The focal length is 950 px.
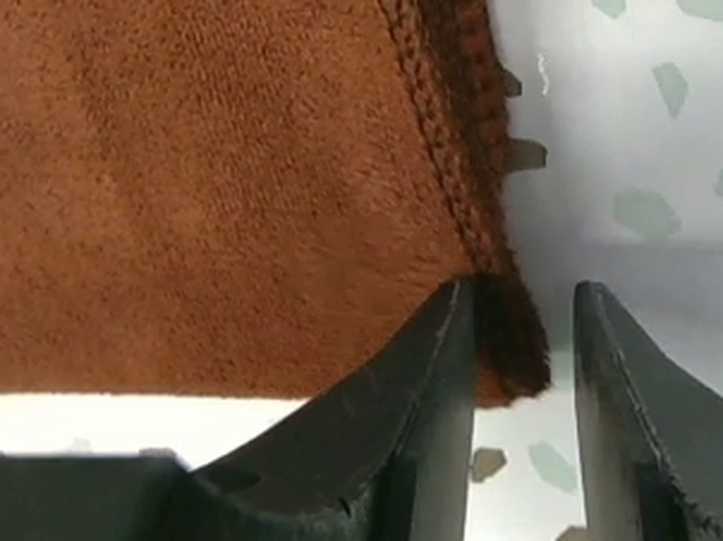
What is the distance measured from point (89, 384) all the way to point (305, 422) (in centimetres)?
12.8

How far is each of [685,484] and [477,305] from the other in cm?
8.9

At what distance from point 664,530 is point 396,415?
3.3 cm

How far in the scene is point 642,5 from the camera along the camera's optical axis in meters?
0.129

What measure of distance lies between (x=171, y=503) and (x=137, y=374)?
16.6 centimetres

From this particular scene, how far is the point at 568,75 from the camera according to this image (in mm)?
140

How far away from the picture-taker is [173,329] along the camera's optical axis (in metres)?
0.192

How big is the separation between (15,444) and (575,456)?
13.9 centimetres

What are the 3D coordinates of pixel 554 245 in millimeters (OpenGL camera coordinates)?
(32, 4, -154)

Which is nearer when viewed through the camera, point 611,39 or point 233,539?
point 233,539

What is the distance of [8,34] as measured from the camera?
0.565ft

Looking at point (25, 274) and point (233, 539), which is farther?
point (25, 274)

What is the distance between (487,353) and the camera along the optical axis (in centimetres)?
16.2

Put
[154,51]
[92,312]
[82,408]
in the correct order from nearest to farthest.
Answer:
1. [154,51]
2. [92,312]
3. [82,408]

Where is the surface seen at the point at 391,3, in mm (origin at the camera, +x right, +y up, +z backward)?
(5, 40, -140)

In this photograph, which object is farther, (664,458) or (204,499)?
(664,458)

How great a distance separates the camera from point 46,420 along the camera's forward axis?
23.4 centimetres

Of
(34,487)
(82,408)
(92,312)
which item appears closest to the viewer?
(34,487)

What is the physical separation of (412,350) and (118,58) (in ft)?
0.273

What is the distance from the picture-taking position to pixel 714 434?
0.083 meters

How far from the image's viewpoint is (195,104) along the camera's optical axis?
0.538 ft

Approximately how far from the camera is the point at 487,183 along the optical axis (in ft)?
0.491

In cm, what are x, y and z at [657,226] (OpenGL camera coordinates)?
(4.7, 0.7, -14.4)
